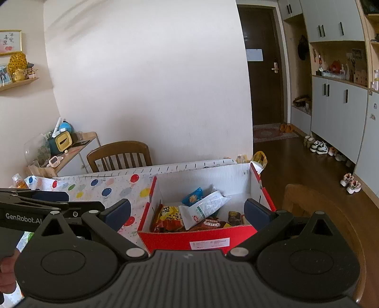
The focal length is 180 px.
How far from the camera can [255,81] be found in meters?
2.520

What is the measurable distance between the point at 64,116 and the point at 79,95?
0.868 feet

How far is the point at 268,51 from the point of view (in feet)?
7.474

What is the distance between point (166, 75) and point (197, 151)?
2.103 feet

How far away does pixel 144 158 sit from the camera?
1.063 metres

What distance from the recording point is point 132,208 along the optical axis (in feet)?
1.758

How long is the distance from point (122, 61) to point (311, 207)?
1372mm

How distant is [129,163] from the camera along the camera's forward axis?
1.119 meters

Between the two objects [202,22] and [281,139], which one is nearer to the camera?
[202,22]

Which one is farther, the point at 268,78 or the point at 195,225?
the point at 268,78

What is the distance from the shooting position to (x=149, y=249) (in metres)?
0.342

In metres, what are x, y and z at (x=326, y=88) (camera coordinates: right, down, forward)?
(1.639, -0.820, 1.492)

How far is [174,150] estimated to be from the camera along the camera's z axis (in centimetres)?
142.8

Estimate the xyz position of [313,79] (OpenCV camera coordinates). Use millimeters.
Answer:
(1630, -1020, 1693)

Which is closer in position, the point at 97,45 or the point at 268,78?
the point at 97,45

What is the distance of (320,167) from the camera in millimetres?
1606

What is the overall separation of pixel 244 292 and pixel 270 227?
41 mm
